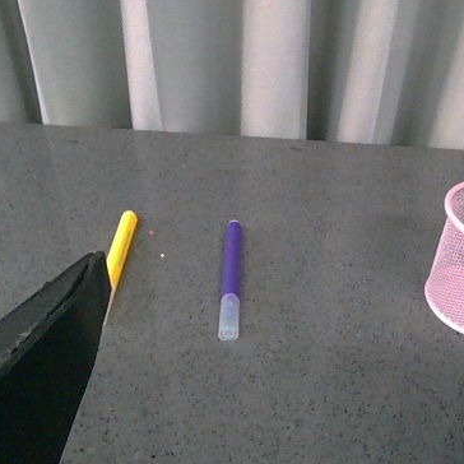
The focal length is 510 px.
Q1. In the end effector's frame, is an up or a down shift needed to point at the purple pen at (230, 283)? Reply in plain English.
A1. To aim directly at the purple pen at (230, 283), the end effector must shift, in its own frame, down.

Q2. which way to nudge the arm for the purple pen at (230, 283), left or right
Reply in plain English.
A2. Relative to my fingers, the purple pen at (230, 283) is on my left.

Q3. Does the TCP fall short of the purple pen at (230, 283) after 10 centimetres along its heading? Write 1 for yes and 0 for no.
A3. 1

